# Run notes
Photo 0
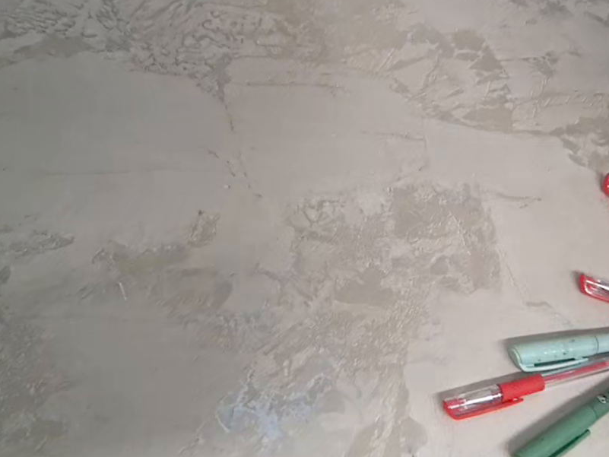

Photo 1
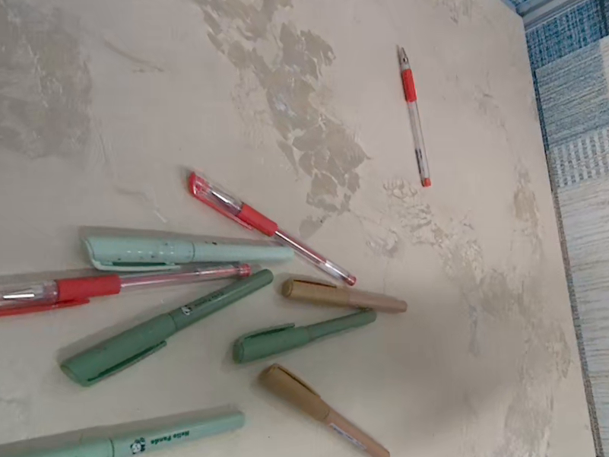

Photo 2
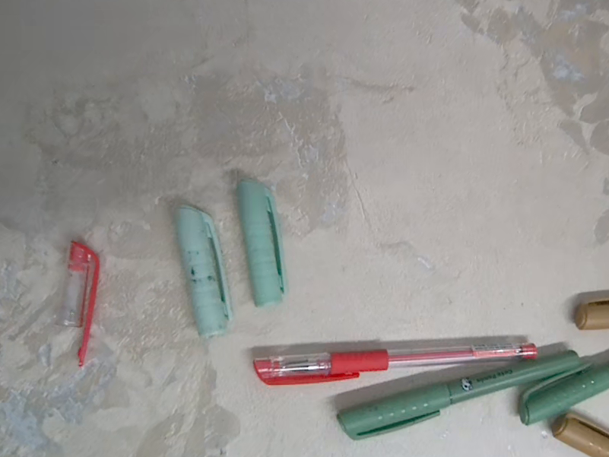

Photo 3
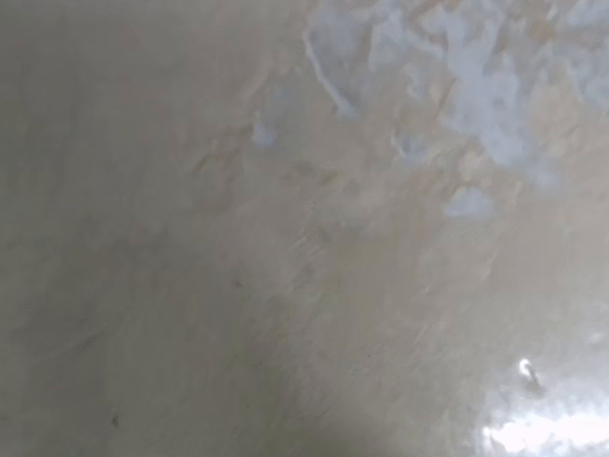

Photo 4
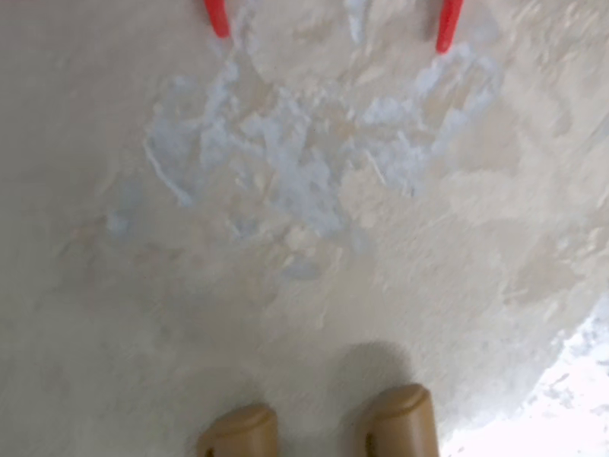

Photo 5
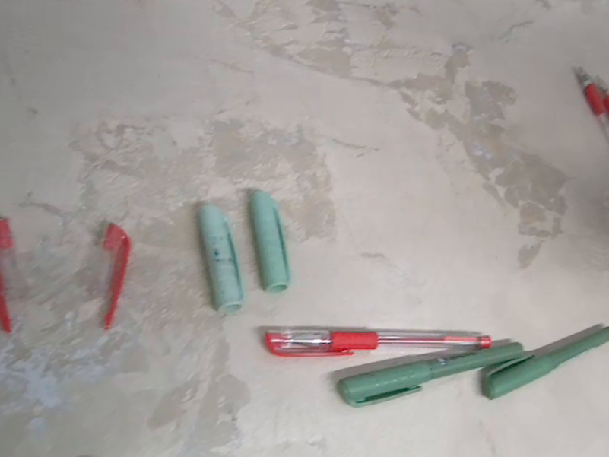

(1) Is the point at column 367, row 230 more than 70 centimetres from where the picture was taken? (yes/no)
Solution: No.
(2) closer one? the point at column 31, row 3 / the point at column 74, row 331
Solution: The point at column 74, row 331.
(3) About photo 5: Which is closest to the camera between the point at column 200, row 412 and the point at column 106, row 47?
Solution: The point at column 200, row 412.
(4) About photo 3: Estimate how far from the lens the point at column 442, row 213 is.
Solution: ~8.3 centimetres.
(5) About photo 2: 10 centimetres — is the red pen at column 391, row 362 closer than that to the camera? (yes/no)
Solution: No.
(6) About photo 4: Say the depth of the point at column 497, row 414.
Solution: ~10.5 centimetres.
